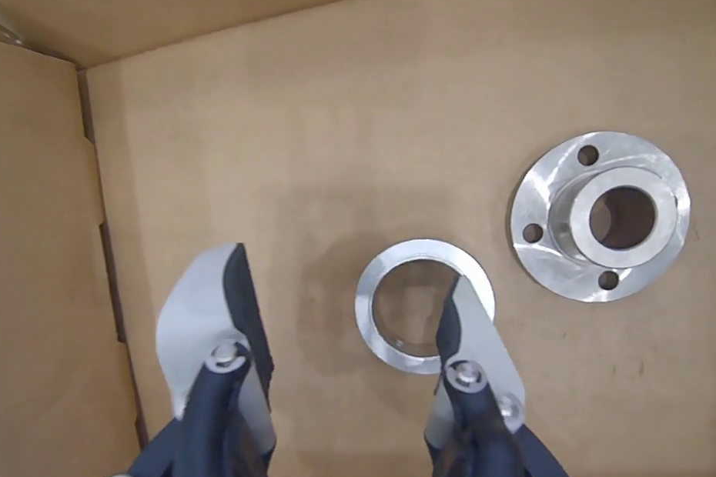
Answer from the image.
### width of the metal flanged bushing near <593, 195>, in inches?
Probably around 2.2 inches.

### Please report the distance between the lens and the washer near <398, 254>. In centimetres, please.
Depth: 12.8 centimetres.

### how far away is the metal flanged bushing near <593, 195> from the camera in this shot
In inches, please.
Close to 4.1 inches.

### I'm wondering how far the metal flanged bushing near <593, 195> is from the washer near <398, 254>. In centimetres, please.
~6.0 centimetres

